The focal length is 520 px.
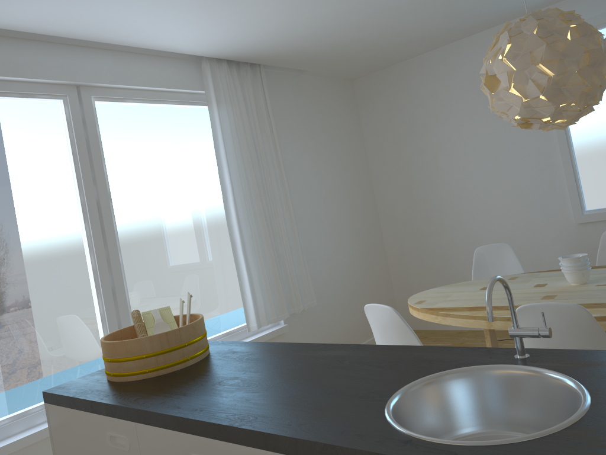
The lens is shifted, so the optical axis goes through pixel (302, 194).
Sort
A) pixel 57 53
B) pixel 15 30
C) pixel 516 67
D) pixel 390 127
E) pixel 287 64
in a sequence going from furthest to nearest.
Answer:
pixel 390 127
pixel 287 64
pixel 57 53
pixel 15 30
pixel 516 67

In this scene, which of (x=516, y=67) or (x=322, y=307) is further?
(x=322, y=307)

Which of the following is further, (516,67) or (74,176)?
(74,176)

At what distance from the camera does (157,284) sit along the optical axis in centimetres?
355

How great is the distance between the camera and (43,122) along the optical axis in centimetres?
315

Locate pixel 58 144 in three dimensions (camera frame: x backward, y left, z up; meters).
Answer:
(-3.20, 1.49, 0.30)

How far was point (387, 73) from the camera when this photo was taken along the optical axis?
17.6 feet

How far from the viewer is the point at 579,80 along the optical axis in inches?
99.2

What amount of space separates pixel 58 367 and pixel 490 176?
376cm

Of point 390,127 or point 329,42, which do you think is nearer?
point 329,42

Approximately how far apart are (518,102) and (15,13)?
2.64 m

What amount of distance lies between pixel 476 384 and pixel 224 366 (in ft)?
2.73

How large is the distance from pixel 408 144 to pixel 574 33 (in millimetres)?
2750

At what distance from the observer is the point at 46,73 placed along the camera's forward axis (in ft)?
10.2

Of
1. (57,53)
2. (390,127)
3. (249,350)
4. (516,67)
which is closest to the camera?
(249,350)

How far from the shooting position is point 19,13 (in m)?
2.74

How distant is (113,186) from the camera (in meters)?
3.43

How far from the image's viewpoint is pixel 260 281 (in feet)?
13.1

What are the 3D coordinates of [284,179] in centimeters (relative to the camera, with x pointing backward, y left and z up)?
(-444, 16, 13)

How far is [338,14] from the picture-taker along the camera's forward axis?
3.62m

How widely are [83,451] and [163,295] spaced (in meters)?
1.90

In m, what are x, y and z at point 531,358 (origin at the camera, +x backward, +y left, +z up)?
(-1.27, -0.55, -0.40)

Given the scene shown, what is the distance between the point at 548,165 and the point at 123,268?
137 inches
